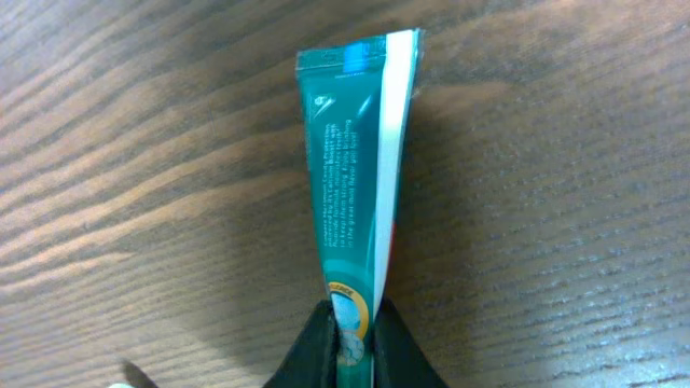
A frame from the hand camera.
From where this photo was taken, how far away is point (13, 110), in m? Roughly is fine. That's 0.14 m.
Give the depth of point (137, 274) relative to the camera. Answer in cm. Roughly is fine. It's 12 cm away.
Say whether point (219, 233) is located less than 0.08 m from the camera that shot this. nope
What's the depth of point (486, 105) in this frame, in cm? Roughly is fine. The depth is 9 cm.
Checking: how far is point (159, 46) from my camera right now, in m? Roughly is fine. Point (159, 46) sits about 0.12 m away.
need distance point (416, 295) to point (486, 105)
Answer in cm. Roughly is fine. Best guess: 5 cm.
